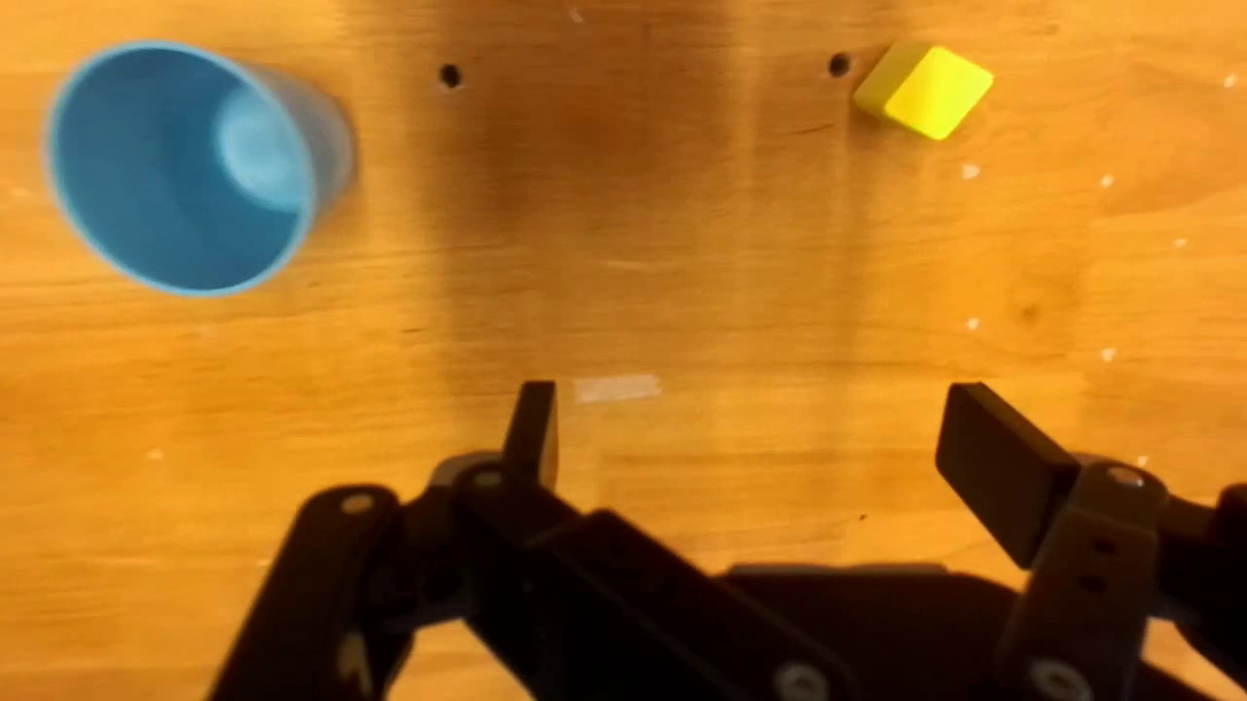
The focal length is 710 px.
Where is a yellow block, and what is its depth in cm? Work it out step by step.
Location: (938, 92)
Opposite edges: (876, 64), (968, 113)
Apparent size = sqrt((968 - 876)^2 + (113 - 64)^2) = 104 px
Real size ≈ 4.0 cm
Distance from the camera = focal length * real size / apparent size = 710 * 4.0 / 104 = 27.3 cm
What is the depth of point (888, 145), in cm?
29.6
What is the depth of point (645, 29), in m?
0.279
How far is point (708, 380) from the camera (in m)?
0.332
